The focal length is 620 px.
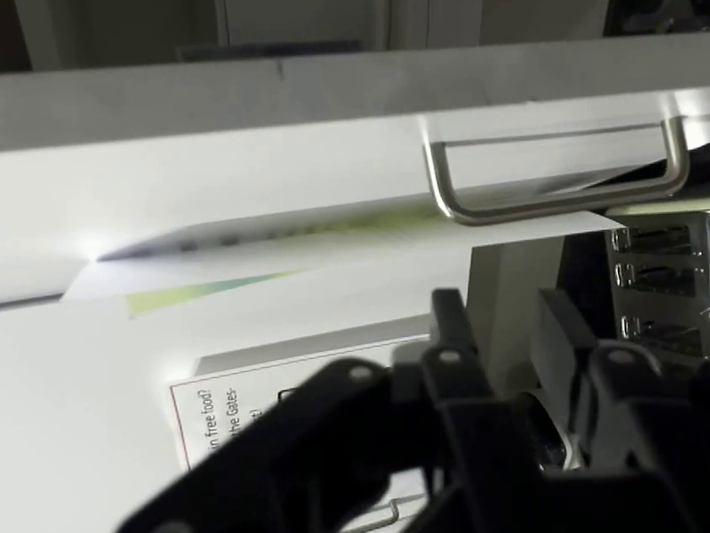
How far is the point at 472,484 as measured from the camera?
0.08 metres

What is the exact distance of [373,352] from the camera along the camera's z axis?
612 millimetres

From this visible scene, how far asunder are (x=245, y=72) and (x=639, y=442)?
0.12m

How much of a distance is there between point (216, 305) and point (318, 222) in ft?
0.78

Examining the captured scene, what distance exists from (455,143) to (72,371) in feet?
1.51

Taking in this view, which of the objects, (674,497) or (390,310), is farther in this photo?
(390,310)

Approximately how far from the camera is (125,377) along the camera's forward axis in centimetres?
57.1

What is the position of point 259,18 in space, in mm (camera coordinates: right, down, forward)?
(-78, -202, 508)

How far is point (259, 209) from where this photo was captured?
0.29 meters

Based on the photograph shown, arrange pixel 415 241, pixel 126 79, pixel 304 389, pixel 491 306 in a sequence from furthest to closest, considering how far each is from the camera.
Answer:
1. pixel 491 306
2. pixel 415 241
3. pixel 126 79
4. pixel 304 389

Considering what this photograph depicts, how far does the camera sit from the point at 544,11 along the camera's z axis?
33.93 inches

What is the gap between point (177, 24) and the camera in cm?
71.8

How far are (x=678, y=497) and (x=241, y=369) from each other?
1.761 feet

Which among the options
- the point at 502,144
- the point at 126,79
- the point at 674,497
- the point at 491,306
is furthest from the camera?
the point at 491,306

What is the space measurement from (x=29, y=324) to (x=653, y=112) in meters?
0.50

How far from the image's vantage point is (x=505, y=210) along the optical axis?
0.731 feet

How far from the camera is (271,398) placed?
623mm

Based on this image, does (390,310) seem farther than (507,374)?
No

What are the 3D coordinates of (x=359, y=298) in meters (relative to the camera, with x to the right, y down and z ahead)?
(0.005, 0.031, 0.598)

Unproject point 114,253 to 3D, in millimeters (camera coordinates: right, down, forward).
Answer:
(-131, -7, 345)

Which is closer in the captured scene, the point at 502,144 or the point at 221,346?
the point at 502,144

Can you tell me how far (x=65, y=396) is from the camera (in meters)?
0.56

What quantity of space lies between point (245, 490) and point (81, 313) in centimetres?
49.2
